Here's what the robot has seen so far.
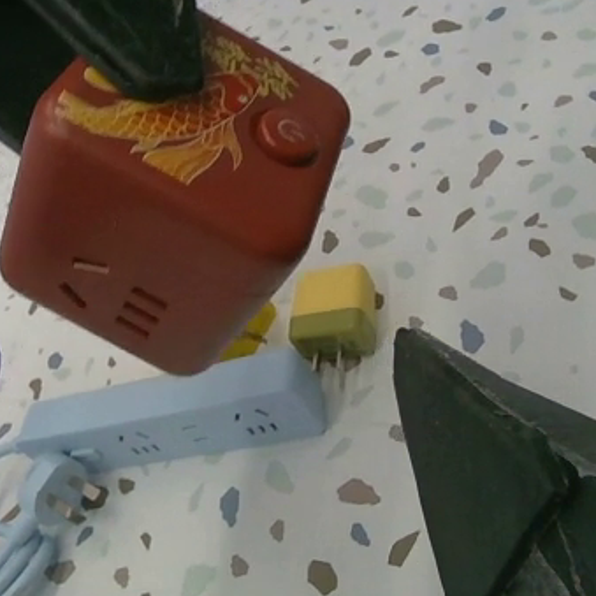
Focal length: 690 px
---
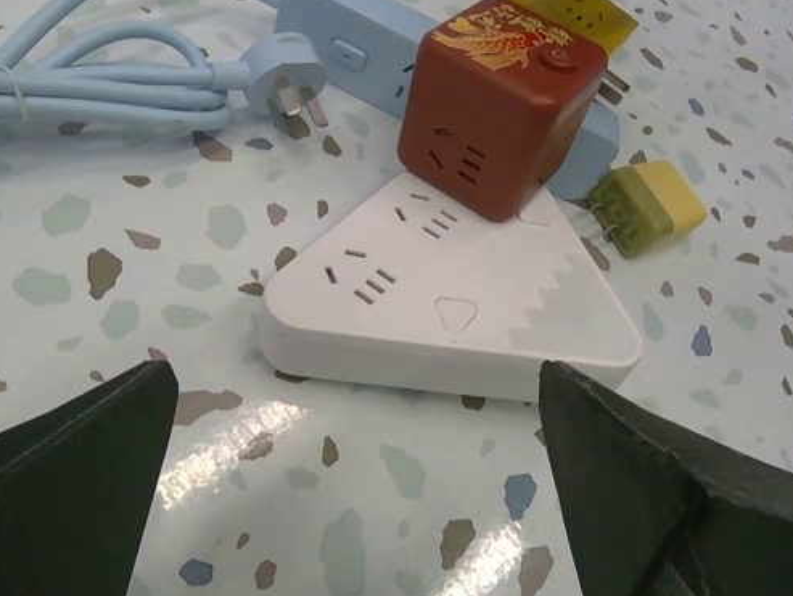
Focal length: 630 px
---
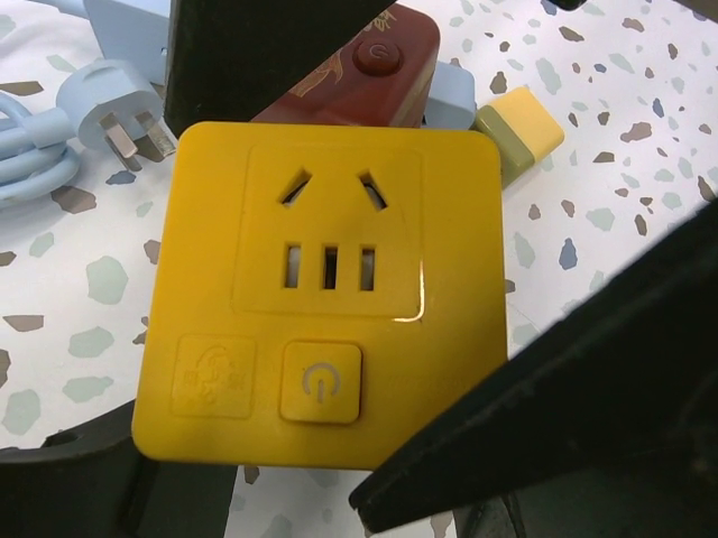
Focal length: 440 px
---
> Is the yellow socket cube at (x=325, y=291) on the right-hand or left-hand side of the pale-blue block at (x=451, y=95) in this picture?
Left
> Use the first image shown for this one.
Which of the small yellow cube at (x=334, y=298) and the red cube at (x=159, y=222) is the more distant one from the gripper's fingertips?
The small yellow cube
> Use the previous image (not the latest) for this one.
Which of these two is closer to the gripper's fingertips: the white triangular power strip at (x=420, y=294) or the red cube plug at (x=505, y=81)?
The white triangular power strip
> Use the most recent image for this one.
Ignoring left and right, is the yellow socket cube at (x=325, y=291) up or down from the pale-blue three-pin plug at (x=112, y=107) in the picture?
Down
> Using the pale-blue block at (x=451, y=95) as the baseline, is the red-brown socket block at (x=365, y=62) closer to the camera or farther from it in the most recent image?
Closer
